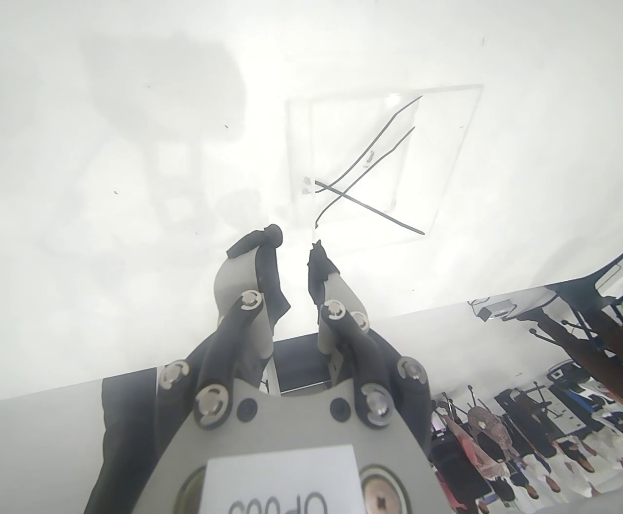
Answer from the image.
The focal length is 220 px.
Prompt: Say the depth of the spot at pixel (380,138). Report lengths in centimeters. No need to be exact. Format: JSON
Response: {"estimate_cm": 15}

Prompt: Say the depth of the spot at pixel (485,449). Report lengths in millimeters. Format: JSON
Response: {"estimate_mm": 2676}

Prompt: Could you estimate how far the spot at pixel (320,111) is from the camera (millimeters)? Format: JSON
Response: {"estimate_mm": 136}

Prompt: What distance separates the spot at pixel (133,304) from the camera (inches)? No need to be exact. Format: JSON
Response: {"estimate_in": 7}

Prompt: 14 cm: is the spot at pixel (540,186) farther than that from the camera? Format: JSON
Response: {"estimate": true}

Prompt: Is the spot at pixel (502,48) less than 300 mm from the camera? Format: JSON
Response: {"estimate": true}

